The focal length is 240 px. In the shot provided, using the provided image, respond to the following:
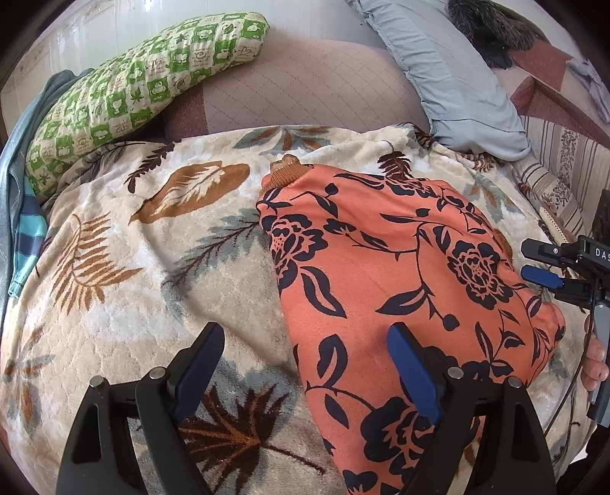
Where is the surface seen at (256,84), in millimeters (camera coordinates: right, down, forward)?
(-85, -316, 322)

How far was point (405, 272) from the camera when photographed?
0.451ft

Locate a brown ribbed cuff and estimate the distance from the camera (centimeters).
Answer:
(284, 173), 20.4 centimeters

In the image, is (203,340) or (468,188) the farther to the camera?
(468,188)

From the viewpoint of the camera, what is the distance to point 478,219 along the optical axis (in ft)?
0.61

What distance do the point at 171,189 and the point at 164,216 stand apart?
0.05 metres

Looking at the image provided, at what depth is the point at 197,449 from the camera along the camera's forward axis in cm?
10.7

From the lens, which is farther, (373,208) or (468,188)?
(468,188)

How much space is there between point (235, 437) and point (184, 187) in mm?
280

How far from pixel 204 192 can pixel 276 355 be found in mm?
212

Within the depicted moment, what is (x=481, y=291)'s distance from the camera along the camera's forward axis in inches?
5.59

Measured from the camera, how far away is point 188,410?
6.3 cm

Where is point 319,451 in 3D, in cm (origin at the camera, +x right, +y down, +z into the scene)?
(1.0, 12.3, 11.5)

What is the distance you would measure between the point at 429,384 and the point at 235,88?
0.46 m

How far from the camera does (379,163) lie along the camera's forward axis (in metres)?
0.32

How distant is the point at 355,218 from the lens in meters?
0.18

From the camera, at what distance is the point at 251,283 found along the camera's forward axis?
19.0cm

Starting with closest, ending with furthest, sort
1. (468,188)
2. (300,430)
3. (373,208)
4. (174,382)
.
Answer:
(174,382) < (300,430) < (373,208) < (468,188)
